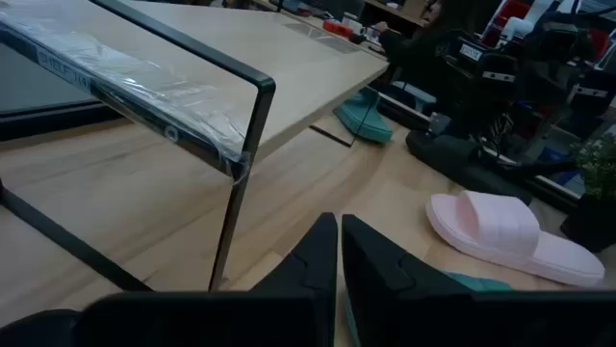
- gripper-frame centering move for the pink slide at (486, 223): right 8 inches / down 5 inches
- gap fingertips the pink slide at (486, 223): 13 inches
